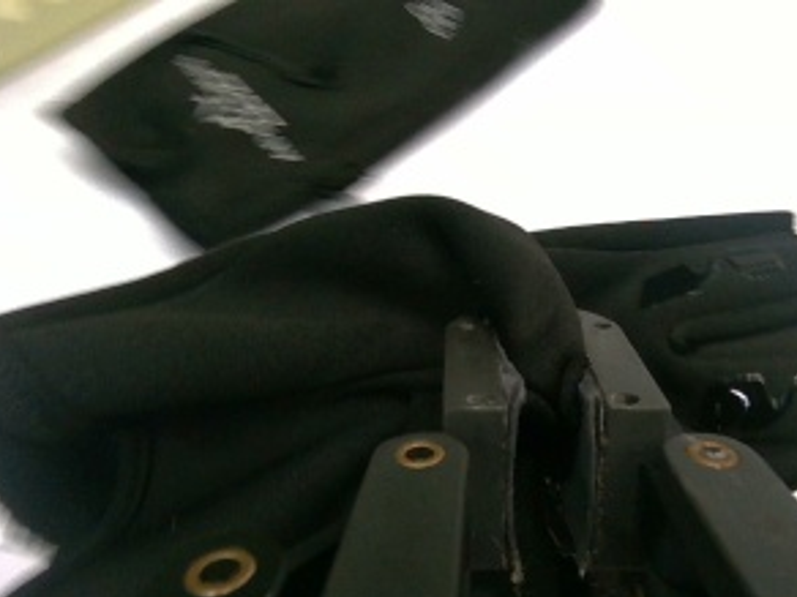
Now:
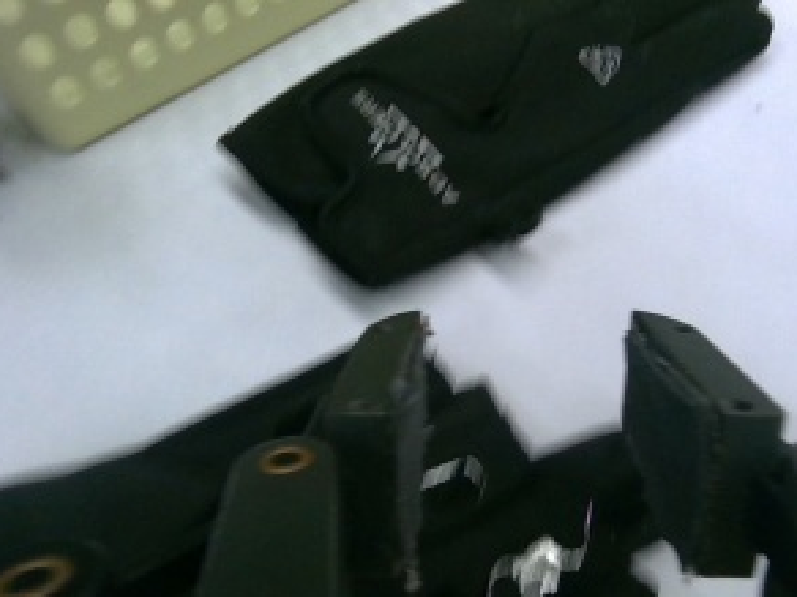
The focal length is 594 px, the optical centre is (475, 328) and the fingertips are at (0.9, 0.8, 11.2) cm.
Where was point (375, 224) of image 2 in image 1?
[213, 187]
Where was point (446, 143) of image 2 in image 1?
[282, 103]
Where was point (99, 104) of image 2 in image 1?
out of view
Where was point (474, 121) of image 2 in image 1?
[309, 81]
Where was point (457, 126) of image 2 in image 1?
[292, 87]
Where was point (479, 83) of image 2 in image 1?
[313, 44]
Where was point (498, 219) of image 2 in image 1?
[328, 173]
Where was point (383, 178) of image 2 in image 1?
[220, 142]
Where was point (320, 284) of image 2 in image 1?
[166, 247]
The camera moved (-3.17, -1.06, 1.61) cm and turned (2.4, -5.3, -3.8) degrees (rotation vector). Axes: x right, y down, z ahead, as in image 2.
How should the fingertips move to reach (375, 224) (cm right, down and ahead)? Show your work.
Same point in image 1: (213, 187)
Lens distortion: small
Without the rotation = (213, 187) rotated by (-2.4, 5.3, 3.8) degrees = (287, 203)
Shift in x = 287 - 375 = -88 px
Pixels from centre = 287 - 475 = -188 px
Depth = (focal length × move right - pixels from centre × move ahead) / shift = (594 × (-3.17) - (-188) × 1.61) / (-88) = (-1882.98 - (-302.68)) / (-88) = -1580.3 / (-88) = 18.0 cm
Right of the camera = (x - centre x) × depth / focal length = (375 - 475) × 18.0 / 594 = -3.0 cm
Down from the camera = (y - centre y) × depth / focal length = (224 - 328) × 18.0 / 594 = -3.2 cm
Offset = (right, down, depth) - fingertips = (-3.0, -3.2, 18.0) - (0.9, 0.8, 11.2) = (-3.9, -4.0, 6.8) cm
Between the fingers? no
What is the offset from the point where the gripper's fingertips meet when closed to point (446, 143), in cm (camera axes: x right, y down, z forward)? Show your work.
Same point in image 1: (282, 103)
Lens distortion: small
Without the rotation = (282, 103) rotated by (-2.4, 5.3, 3.8) degrees = (357, 126)
Shift in x = 357 - 446 = -89 px
Pixels from centre = 357 - 475 = -118 px
Depth = (focal length × move right - pixels from centre × move ahead) / shift = (594 × (-3.17) - (-118) × 1.61) / (-89) = (-1882.98 - (-189.98)) / (-89) = -1693 / (-89) = 19.0 cm
Right of the camera = (x - centre x) × depth / focal length = (446 - 475) × 19.0 / 594 = -0.9 cm
Down from the camera = (y - centre y) × depth / focal length = (143 - 328) × 19.0 / 594 = -5.9 cm
Offset = (right, down, depth) - fingertips = (-0.9, -5.9, 19.0) - (0.9, 0.8, 11.2) = (-1.8, -6.7, 7.8) cm
Between the fingers? no
